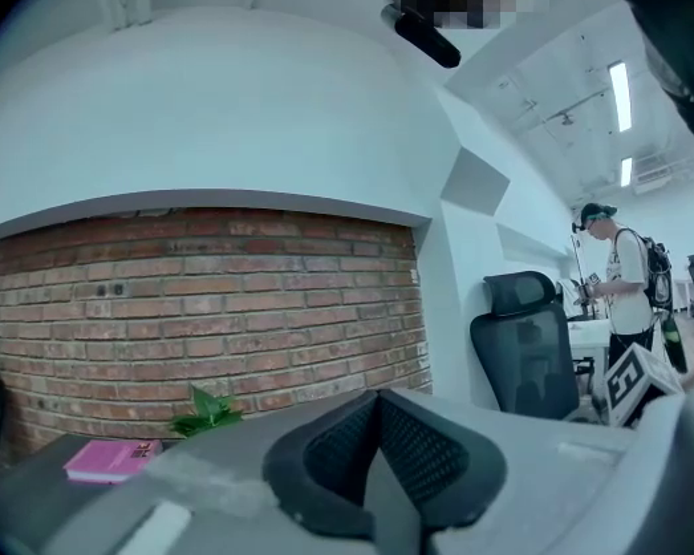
Along the viewing direction, how far away is the spot at (303, 248)? Roughly is fine.
=> The spot at (303, 248) is at a depth of 649 millimeters.
Along the viewing direction, how far away is the spot at (426, 406)? Roughly is fine.
=> The spot at (426, 406) is at a depth of 80 millimeters.
Along the viewing direction, how far away is the spot at (417, 371)? Roughly is fine.
=> The spot at (417, 371) is at a depth of 711 millimeters.
Along the viewing direction, how far away is the spot at (368, 286)? Roughly is fine.
=> The spot at (368, 286) is at a depth of 708 millimeters.
Along the viewing direction, how far away is the spot at (343, 106)? Roughly is fine.
=> The spot at (343, 106) is at a depth of 665 millimeters.
Along the viewing direction, how far away is the spot at (552, 247)? Roughly is fine.
=> The spot at (552, 247) is at a depth of 1351 millimeters.
